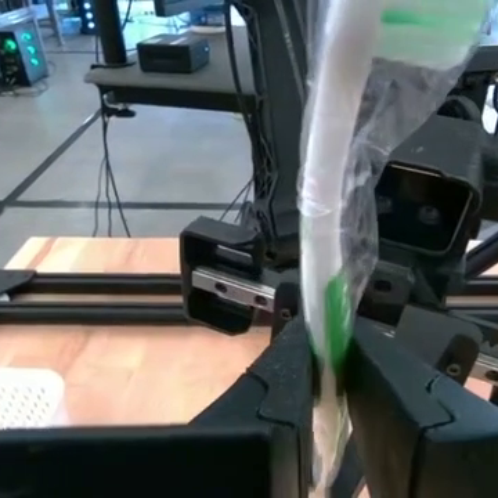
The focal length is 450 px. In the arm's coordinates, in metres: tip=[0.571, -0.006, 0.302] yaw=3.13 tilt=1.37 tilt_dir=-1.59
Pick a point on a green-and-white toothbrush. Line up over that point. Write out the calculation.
Green-and-white toothbrush: at (325, 208)
Going straight down, the gripper lands at: (326, 331)
Error right in the picture ≈ -0.003 m
Error up in the picture ≈ -0.007 m (measured in the arm's xy plane; from this camera angle, the point appears above the landing spot)
Picture right, in the arm's axes = (cos(yaw), sin(yaw)) = (cos(3.13), sin(3.13)) = (-1.000, 0.012)
Picture up, in the arm's axes = (-sin(yaw), cos(yaw)) = (-0.012, -1.000)
Move = error right * picture right + error up * picture up = -0.003 * (-1.000, 0.012) + (-0.007) * (-0.012, -1.000) = (0.003, 0.007) m
Target = tip + move = (0.571, -0.006) + (0.003, 0.007) = (0.574, 0.001) m
Length of the move = sqrt(0.003^2 + 0.007^2) = 0.008 m
Lined up before the move (within 0.02 m)? 0.008 < 0.02, so yes
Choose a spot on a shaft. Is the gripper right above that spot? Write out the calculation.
Shaft: at (325, 317)
Going straight down, the gripper lands at: (326, 331)
Error right in the picture ≈ -0.002 m
Error up in the picture ≈ -0.013 m (measured in the arm's xy plane; from this camera angle, the point appears above the landing spot)
Picture right, in the arm's axes = (cos(yaw), sin(yaw)) = (cos(3.13), sin(3.13)) = (-1.000, 0.012)
Picture up, in the arm's axes = (-sin(yaw), cos(yaw)) = (-0.012, -1.000)
Move = error right * picture right + error up * picture up = -0.002 * (-1.000, 0.012) + (-0.013) * (-0.012, -1.000) = (0.002, 0.013) m
Target = tip + move = (0.571, -0.006) + (0.002, 0.013) = (0.573, 0.007) m
Length of the move = sqrt(0.002^2 + 0.013^2) = 0.013 m
Lined up (within 0.02 m)? 0.013 < 0.02, so yes
